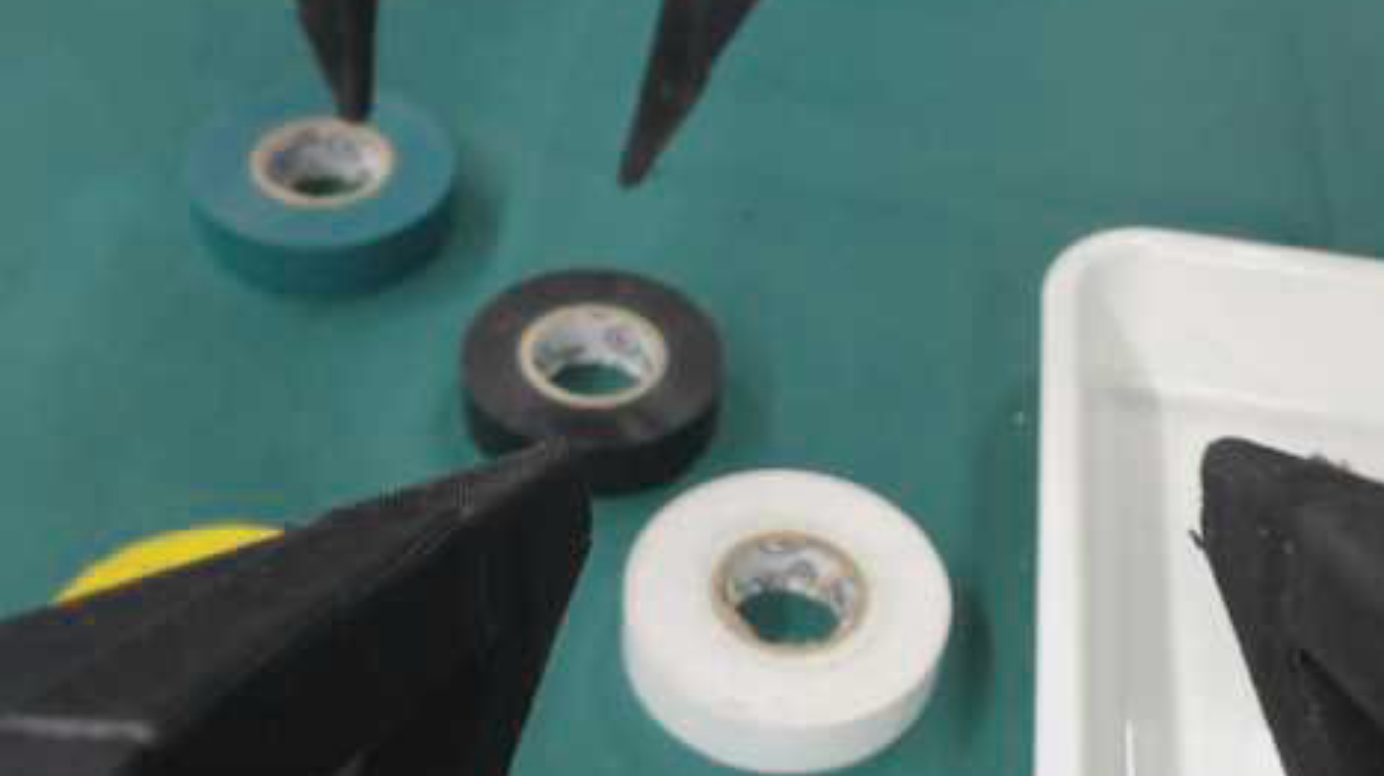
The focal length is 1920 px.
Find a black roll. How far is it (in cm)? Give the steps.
Position in the image: (641, 425)
Edge pixels: (463, 382), (721, 382)
Size in the image = 721 - 463 = 258 px
True size ~ 6.4 cm
Distance from the camera = focal length * true size / size in the image = 1920 * 6.4 / 258 = 47.6 cm
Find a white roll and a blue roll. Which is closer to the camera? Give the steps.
White roll: pixel (760, 706), depth ~ 42.3 cm
Blue roll: pixel (312, 202), depth ~ 51.6 cm
Comparison: 42.3 < 51.6
Closer: white roll
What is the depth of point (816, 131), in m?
0.600
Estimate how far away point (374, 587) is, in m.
0.112
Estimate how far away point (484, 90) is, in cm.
58.9
